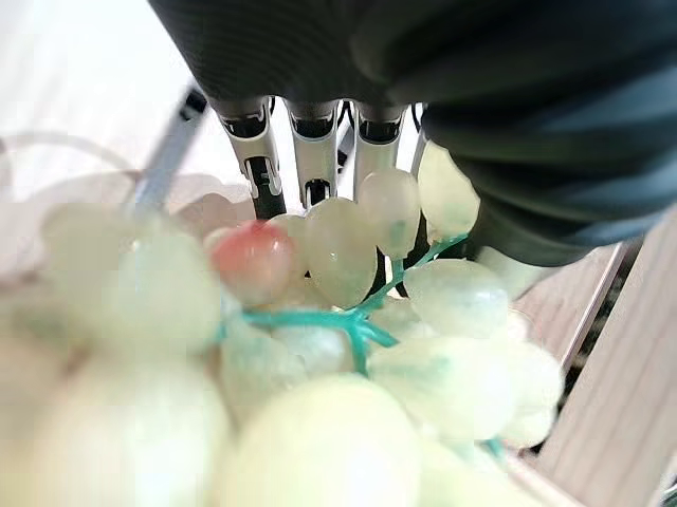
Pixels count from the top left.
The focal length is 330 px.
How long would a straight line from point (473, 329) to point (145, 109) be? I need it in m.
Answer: Approximately 0.147 metres.
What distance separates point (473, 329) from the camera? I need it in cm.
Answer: 6.8 centimetres or so.
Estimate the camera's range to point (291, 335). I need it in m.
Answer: Looks like 0.073 metres.
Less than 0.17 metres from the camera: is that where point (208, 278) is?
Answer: yes
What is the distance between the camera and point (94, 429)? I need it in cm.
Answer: Roughly 5.0 centimetres.
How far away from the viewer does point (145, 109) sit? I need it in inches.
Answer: Close to 5.3 inches.
